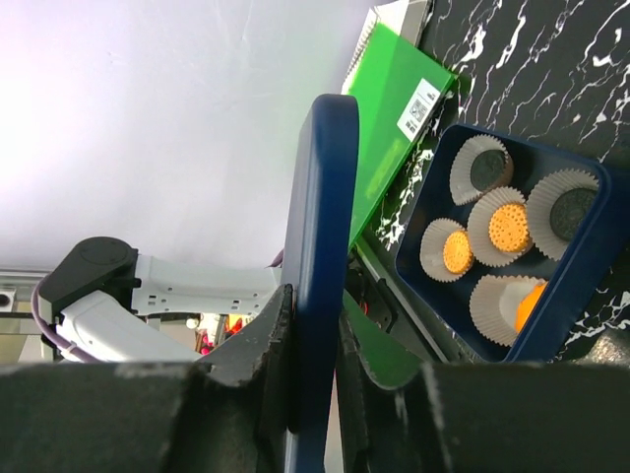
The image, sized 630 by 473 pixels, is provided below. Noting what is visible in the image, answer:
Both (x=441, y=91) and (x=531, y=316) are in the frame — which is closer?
(x=531, y=316)

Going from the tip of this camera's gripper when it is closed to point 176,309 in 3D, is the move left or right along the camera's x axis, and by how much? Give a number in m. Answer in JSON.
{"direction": "left", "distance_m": 0.179}

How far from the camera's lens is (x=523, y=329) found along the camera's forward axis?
1.009ft

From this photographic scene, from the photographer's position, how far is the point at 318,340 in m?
0.113

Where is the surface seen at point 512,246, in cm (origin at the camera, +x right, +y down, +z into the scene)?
(18.9, 0.6, 37.4)

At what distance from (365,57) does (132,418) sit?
2.354ft

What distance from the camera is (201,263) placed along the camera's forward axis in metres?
0.888

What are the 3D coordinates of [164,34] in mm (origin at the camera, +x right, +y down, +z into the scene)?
(-248, -330, 613)

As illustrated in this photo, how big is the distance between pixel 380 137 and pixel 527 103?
9.28 inches

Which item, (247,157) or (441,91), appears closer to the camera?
(441,91)

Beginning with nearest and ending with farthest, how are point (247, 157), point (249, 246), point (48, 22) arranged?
point (48, 22), point (247, 157), point (249, 246)

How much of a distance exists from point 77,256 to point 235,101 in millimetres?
407

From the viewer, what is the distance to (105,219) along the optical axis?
0.766 meters

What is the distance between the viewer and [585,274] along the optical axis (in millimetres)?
297

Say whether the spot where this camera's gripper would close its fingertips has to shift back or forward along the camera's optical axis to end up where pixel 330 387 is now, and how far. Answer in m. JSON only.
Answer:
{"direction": "back", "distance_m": 0.034}

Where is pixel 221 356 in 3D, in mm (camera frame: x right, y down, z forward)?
(-20, 24, 79)

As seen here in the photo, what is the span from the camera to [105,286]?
0.424 meters

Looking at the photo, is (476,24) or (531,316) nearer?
(531,316)

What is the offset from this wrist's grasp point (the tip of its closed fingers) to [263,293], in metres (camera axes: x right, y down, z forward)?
(-0.073, 0.051, 0.372)

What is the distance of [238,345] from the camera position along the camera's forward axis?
0.283 feet

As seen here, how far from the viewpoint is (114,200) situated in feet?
2.456

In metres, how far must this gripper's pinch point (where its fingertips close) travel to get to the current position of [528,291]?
0.265

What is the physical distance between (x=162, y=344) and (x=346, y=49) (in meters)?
0.593

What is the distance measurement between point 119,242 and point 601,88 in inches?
20.41

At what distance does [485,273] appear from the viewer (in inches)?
16.18

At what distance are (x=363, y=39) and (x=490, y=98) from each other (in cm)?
31.8

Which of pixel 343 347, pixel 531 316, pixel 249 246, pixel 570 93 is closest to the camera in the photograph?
pixel 343 347
